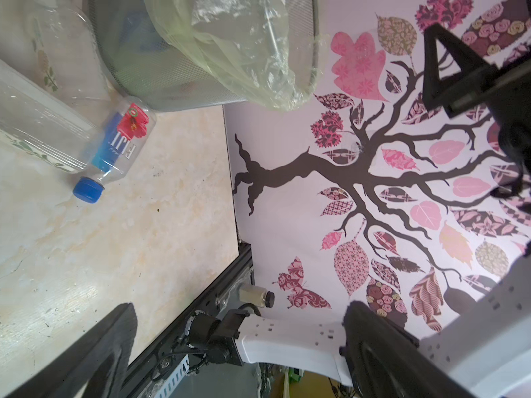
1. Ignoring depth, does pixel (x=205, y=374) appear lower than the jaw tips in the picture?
yes
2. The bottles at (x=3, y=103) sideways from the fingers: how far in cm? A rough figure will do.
left: 22 centimetres
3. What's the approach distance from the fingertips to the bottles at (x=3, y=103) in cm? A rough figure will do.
17 centimetres
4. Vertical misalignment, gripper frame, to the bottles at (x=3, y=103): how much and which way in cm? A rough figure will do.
up: 6 centimetres
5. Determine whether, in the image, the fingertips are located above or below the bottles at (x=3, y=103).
below
